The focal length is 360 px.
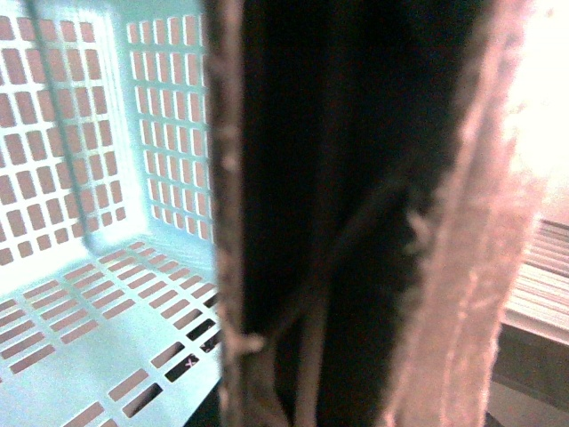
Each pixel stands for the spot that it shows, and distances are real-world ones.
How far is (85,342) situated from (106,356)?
21 mm

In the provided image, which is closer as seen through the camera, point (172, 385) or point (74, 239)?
point (172, 385)

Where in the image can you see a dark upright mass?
[356,213]

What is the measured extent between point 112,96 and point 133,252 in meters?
0.135

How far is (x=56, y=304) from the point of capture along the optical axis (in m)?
0.265

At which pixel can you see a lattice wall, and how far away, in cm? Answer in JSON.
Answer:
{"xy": [108, 132], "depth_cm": 30.1}

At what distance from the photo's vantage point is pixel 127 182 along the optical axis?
327 millimetres

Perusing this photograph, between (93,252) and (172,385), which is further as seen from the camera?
(93,252)

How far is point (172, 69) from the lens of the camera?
268 mm

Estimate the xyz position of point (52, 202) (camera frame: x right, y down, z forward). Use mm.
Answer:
(-189, -13, 286)

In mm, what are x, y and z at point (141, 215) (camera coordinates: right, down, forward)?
(-138, -3, 342)

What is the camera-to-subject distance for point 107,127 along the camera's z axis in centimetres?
29.9

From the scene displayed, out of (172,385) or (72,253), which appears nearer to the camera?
(172,385)

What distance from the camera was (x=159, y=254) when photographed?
321mm

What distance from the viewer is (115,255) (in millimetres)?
317

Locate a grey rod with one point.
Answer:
(63, 132)

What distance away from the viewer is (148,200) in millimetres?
338

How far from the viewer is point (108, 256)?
315 mm

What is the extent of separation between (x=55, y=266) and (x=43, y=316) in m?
0.055

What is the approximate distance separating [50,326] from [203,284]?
0.109m
